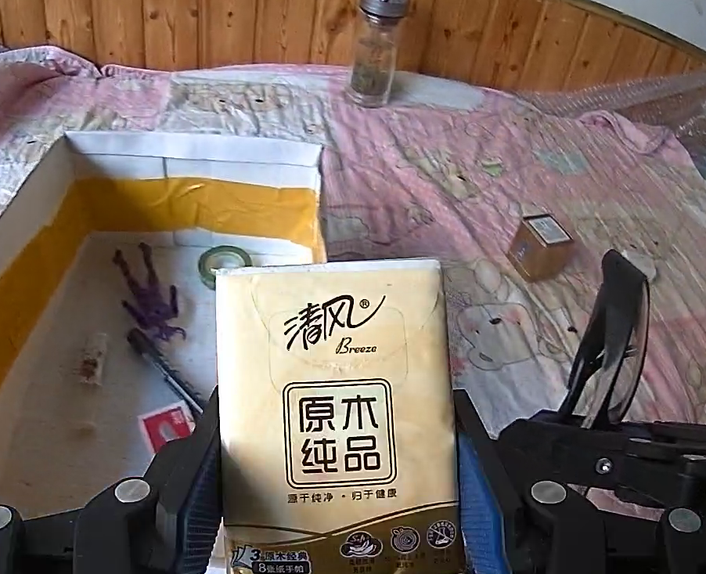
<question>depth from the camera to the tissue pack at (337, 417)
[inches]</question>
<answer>3.8 in.</answer>
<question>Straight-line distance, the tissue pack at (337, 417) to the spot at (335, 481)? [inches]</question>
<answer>0.5 in.</answer>
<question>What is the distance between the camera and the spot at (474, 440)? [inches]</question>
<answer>3.8 in.</answer>
